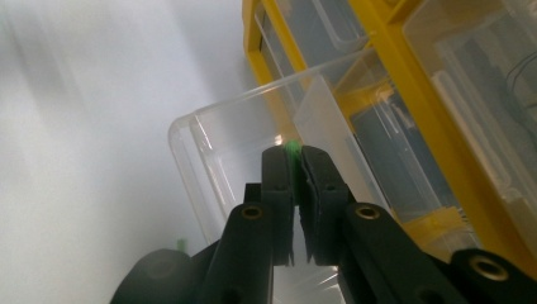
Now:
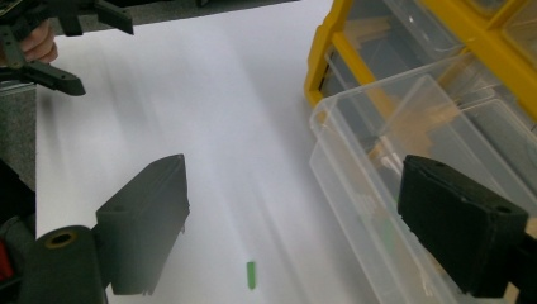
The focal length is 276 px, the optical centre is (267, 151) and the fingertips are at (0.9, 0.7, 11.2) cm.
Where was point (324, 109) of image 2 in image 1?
[178, 128]
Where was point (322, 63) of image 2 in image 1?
[254, 24]
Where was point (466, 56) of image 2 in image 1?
[369, 52]
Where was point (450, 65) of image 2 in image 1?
[355, 60]
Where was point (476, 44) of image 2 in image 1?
[376, 40]
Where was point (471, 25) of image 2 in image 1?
[374, 16]
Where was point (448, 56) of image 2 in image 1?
[353, 50]
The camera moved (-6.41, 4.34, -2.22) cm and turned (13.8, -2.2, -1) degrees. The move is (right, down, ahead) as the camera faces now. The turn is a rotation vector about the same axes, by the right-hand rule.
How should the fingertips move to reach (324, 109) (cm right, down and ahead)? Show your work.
In image 1: (178, 128)
Lens distortion: small
Corrected for the turn = (178, 128) rotated by (-13.8, 2.2, 1) degrees = (189, 193)
Disparity in x = 189 - 324 = -135 px
Pixels from centre = 189 - 267 = -78 px
Depth = (focal length × move right - pixels from centre × move ahead) / disparity = (276 × (-6.41) - (-78) × (-2.22)) / (-135) = (-1769.16 - 173.16) / (-135) = -1942.32 / (-135) = 14.4 cm
Right of the camera = (x - centre x) × depth / focal length = (324 - 267) × 14.4 / 276 = 3.0 cm
Down from the camera = (y - centre y) × depth / focal length = (109 - 151) × 14.4 / 276 = -2.2 cm
Offset = (right, down, depth) - fingertips = (3.0, -2.2, 14.4) - (0.9, 0.7, 11.2) = (2.1, -2.9, 3.2) cm
Between the fingers? no
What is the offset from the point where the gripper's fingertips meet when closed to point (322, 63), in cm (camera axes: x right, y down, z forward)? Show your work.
In image 1: (254, 24)
Lens distortion: small
Corrected for the turn = (254, 24) rotated by (-13.8, 2.2, 1) degrees = (267, 98)
Disparity in x = 267 - 322 = -55 px
Pixels from centre = 267 - 267 = 0 px
Depth = (focal length × move right - pixels from centre × move ahead) / disparity = (276 × (-6.41) - 0 × (-2.22)) / (-55) = (-1769.16 - 0) / (-55) = -1769.16 / (-55) = 32.2 cm
Right of the camera = (x - centre x) × depth / focal length = (322 - 267) × 32.2 / 276 = 6.4 cm
Down from the camera = (y - centre y) × depth / focal length = (63 - 151) × 32.2 / 276 = -10.3 cm
Offset = (right, down, depth) - fingertips = (6.4, -10.3, 32.2) - (0.9, 0.7, 11.2) = (5.5, -11.0, 21.0) cm
Between the fingers? no
